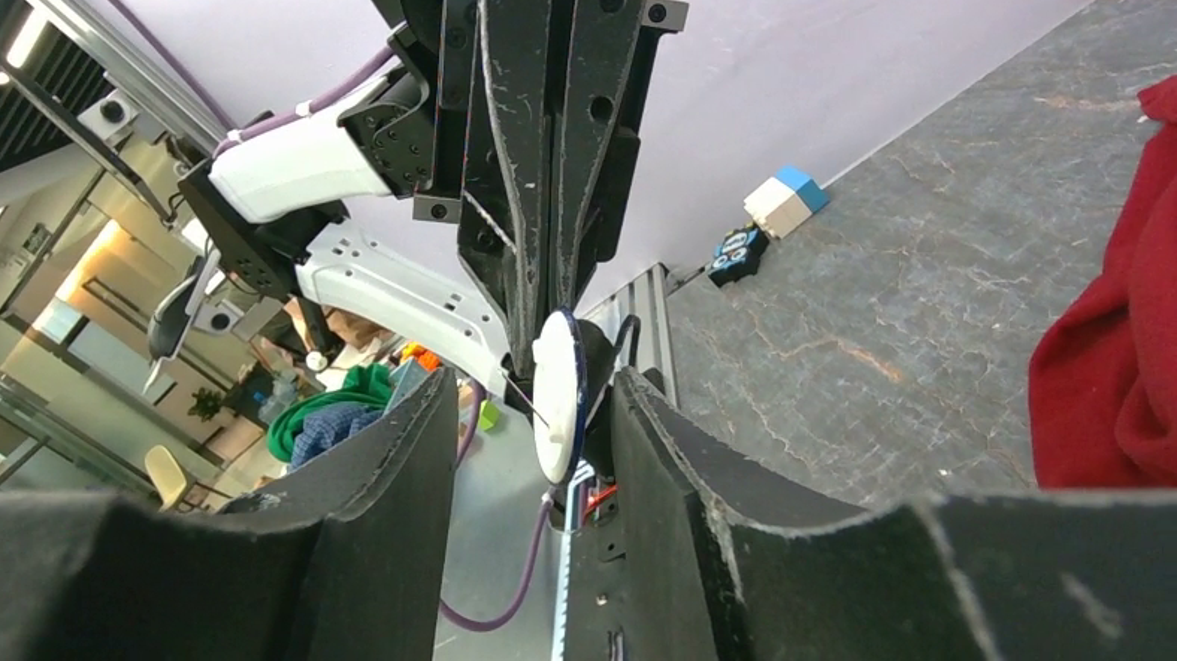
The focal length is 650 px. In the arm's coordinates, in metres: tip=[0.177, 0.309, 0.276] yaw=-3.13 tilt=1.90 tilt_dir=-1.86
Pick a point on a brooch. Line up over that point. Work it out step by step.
Brooch: at (556, 394)
Spot straight below the gripper: (554, 397)
Offset right in the picture ≈ 0.000 m
Offset up in the picture ≈ 0.003 m
Picture right, in the arm's axes = (cos(yaw), sin(yaw)) = (cos(-3.13), sin(-3.13)) = (-1.000, -0.012)
Picture up, in the arm's axes = (-sin(yaw), cos(yaw)) = (0.012, -1.000)
Move = offset right × picture right + offset up × picture up = 0.000 × (-1.000, -0.012) + 0.003 × (0.012, -1.000) = (0.000, -0.003) m
Target = tip + move = (0.177, 0.309) + (0.000, -0.003) = (0.177, 0.306) m
Distance to move = √(0.000² + (-0.003)²) = 0.003 m
Lined up already (within 0.02 m)? 0.003 < 0.02, so yes
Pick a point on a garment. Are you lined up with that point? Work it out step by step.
Garment: at (1113, 333)
Spot straight below the gripper: (554, 397)
Offset right in the picture ≈ 0.170 m
Offset up in the picture ≈ 0.153 m
Picture right, in the arm's axes = (cos(yaw), sin(yaw)) = (cos(-3.13), sin(-3.13)) = (-1.000, -0.012)
Picture up, in the arm's axes = (-sin(yaw), cos(yaw)) = (0.012, -1.000)
Move = offset right × picture right + offset up × picture up = 0.170 × (-1.000, -0.012) + 0.153 × (0.012, -1.000) = (-0.168, -0.155) m
Target = tip + move = (0.177, 0.309) + (-0.168, -0.155) = (0.009, 0.154) m
Distance to move = √((-0.168)² + (-0.155)²) = 0.229 m
Lined up (within 0.02 m)? 0.229 ≥ 0.02, so no
